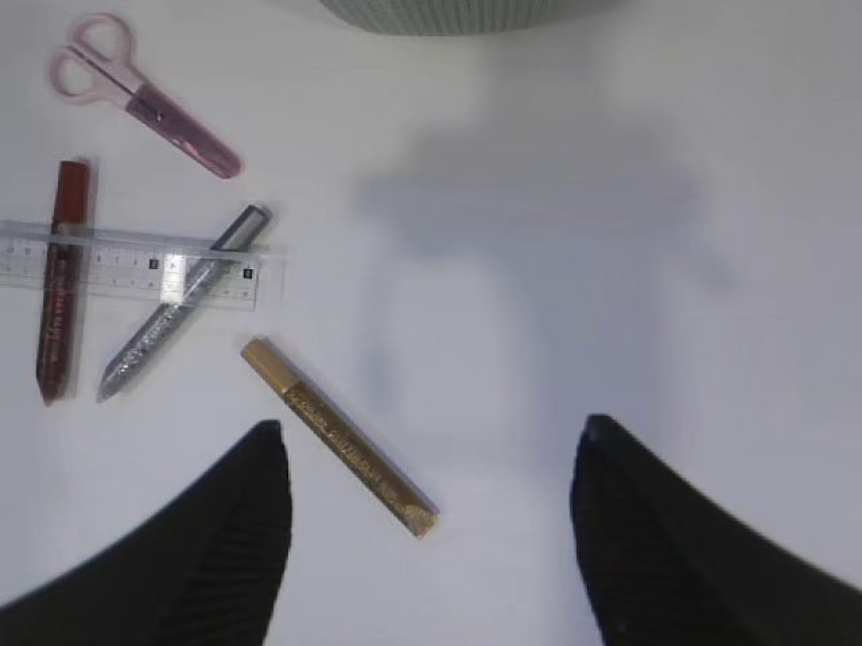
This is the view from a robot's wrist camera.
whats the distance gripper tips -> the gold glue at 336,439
21.9 cm

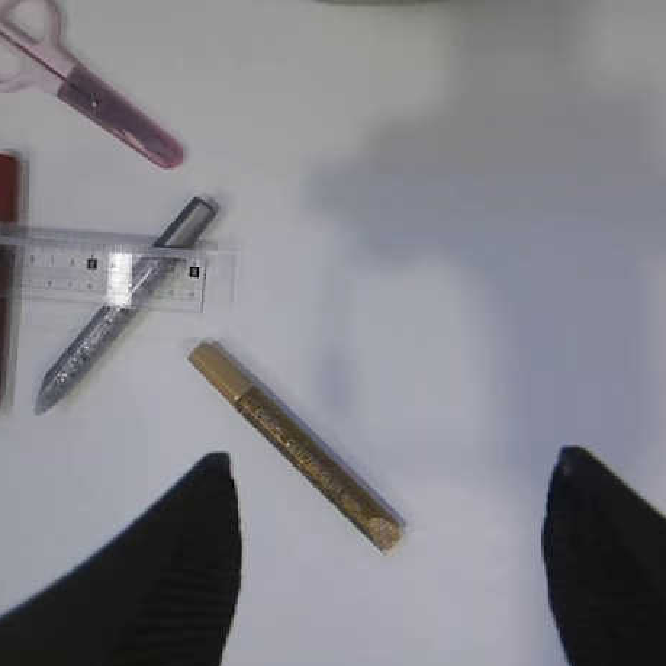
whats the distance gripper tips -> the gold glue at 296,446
21.6 cm

